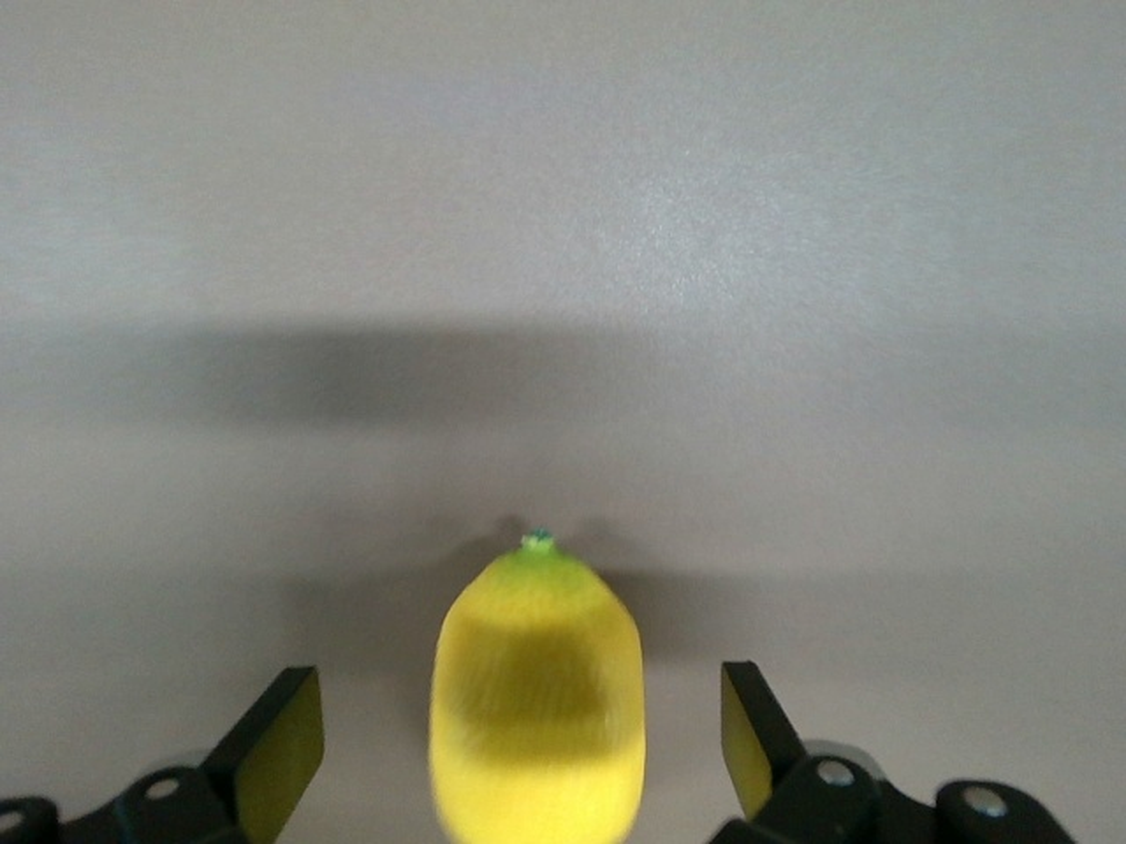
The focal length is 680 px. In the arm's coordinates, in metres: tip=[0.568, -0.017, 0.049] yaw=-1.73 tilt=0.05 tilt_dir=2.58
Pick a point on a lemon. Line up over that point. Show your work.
Lemon: at (537, 705)
Spot straight below the gripper: (522, 672)
Error right in the image ≈ 0.004 m
Error up in the image ≈ -0.003 m
Image right, in the arm's axes = (cos(yaw), sin(yaw)) = (cos(-1.73), sin(-1.73)) = (-0.159, -0.987)
Image up, in the arm's axes = (-sin(yaw), cos(yaw)) = (0.987, -0.159)
Move = error right · image right + error up · image up = 0.004 · (-0.159, -0.987) + (-0.003) · (0.987, -0.159) = (-0.004, -0.003) m
New position = tip + move = (0.568, -0.017) + (-0.004, -0.003) = (0.564, -0.020) m
Distance to move = √((-0.004)² + (-0.003)²) = 0.005 m
Lined up already (within 0.02 m)? 0.005 < 0.02, so yes
